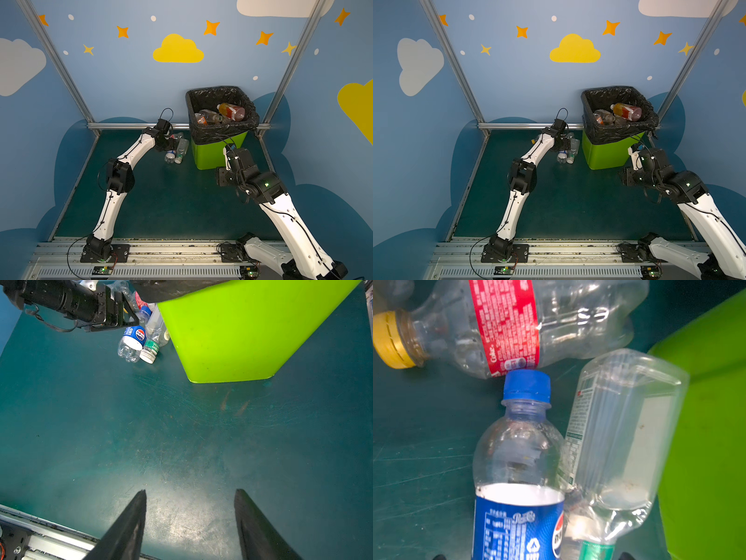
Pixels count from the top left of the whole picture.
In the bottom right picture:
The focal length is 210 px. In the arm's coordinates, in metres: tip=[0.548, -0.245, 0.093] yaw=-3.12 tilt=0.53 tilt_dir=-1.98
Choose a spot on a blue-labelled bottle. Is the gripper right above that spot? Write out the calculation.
Blue-labelled bottle: at (517, 496)
Spot straight below the gripper: (522, 536)
Error right in the picture ≈ -0.003 m
Error up in the picture ≈ 0.020 m
Picture right, in the arm's axes = (cos(yaw), sin(yaw)) = (cos(-3.12), sin(-3.12)) = (-1.000, -0.022)
Picture up, in the arm's axes = (-sin(yaw), cos(yaw)) = (0.022, -1.000)
Move = error right × picture right + error up × picture up = -0.003 × (-1.000, -0.022) + 0.020 × (0.022, -1.000) = (0.003, -0.020) m
New position = tip + move = (0.548, -0.245) + (0.003, -0.020) = (0.551, -0.265) m
Distance to move = √(0.003² + (-0.020)²) = 0.02022 m
Lined up (within 0.02 m)? 0.02022 ≥ 0.02, so no
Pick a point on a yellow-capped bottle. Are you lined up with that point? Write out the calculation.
Yellow-capped bottle: at (512, 311)
Spot straight below the gripper: (522, 536)
Error right in the picture ≈ -0.007 m
Error up in the picture ≈ 0.110 m
Picture right, in the arm's axes = (cos(yaw), sin(yaw)) = (cos(-3.12), sin(-3.12)) = (-1.000, -0.022)
Picture up, in the arm's axes = (-sin(yaw), cos(yaw)) = (0.022, -1.000)
Move = error right × picture right + error up × picture up = -0.007 × (-1.000, -0.022) + 0.110 × (0.022, -1.000) = (0.009, -0.110) m
New position = tip + move = (0.548, -0.245) + (0.009, -0.110) = (0.557, -0.355) m
Distance to move = √(0.009² + (-0.110)²) = 0.110 m
Lined up (within 0.02 m)? 0.110 ≥ 0.02, so no
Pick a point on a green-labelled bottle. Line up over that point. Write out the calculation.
Green-labelled bottle: at (615, 445)
Spot straight below the gripper: (522, 536)
Error right in the picture ≈ 0.055 m
Error up in the picture ≈ 0.046 m
Picture right, in the arm's axes = (cos(yaw), sin(yaw)) = (cos(-3.12), sin(-3.12)) = (-1.000, -0.022)
Picture up, in the arm's axes = (-sin(yaw), cos(yaw)) = (0.022, -1.000)
Move = error right × picture right + error up × picture up = 0.055 × (-1.000, -0.022) + 0.046 × (0.022, -1.000) = (-0.054, -0.047) m
New position = tip + move = (0.548, -0.245) + (-0.054, -0.047) = (0.494, -0.292) m
Distance to move = √((-0.054)² + (-0.047)²) = 0.072 m
Lined up before moving (within 0.02 m)? 0.072 ≥ 0.02, so no
